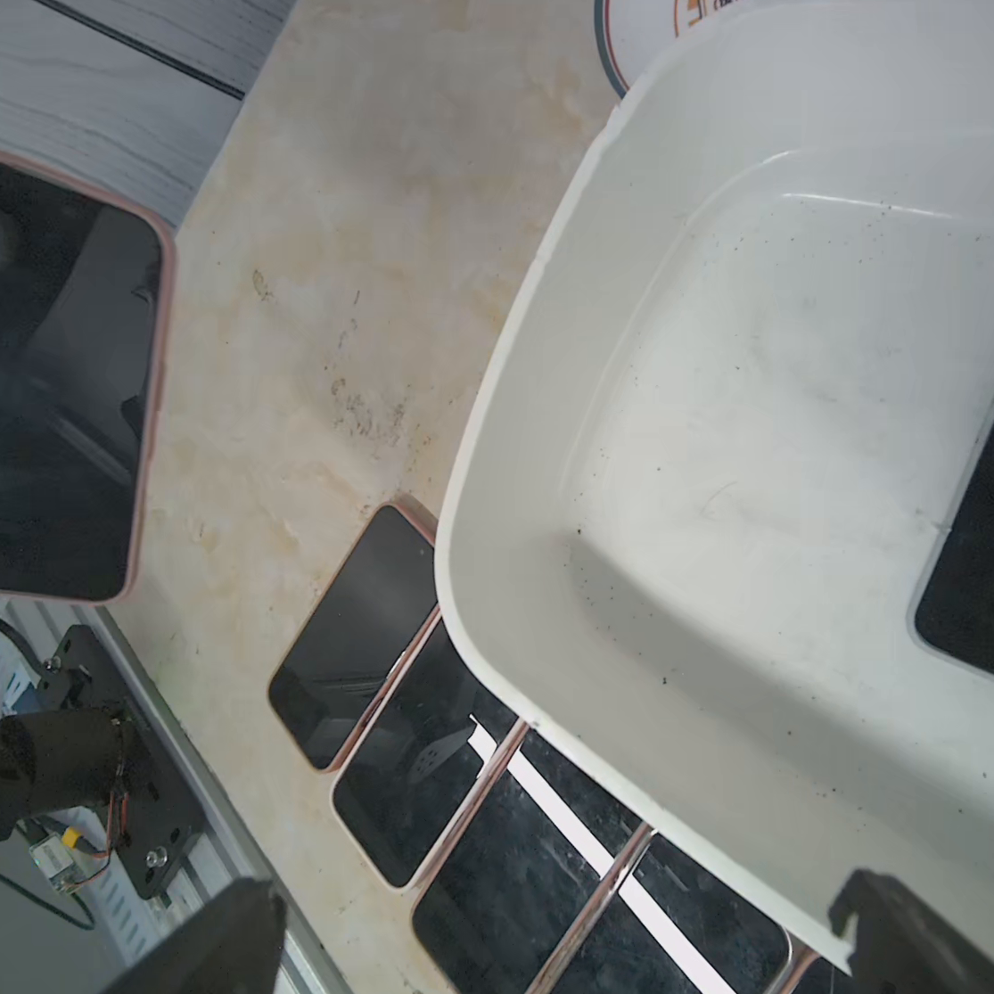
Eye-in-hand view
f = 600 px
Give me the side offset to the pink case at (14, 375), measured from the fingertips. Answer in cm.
For the pink case at (14, 375): 18.0 cm left.

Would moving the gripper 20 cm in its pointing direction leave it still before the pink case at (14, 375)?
no

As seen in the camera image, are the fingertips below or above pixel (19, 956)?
In the camera image, the fingertips are above pixel (19, 956).

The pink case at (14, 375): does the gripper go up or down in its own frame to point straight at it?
Move up.

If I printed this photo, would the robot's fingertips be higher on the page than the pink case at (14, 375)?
No.

